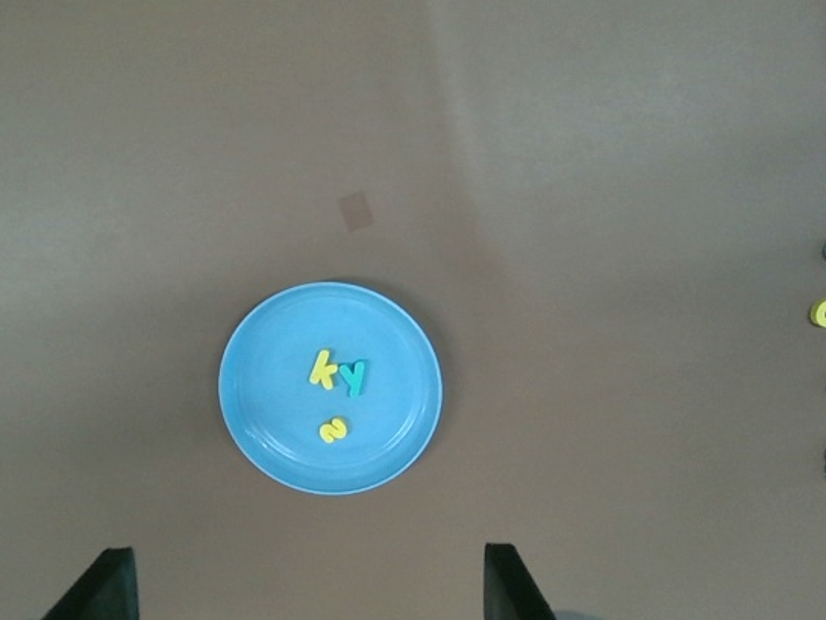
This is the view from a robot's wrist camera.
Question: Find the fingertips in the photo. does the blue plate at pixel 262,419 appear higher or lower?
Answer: Higher

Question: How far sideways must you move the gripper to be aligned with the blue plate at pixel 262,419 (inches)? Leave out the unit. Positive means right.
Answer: -2.8

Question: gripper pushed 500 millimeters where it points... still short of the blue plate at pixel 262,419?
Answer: No

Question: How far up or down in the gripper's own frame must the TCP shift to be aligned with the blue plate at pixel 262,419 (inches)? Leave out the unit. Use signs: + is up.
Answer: -2.0

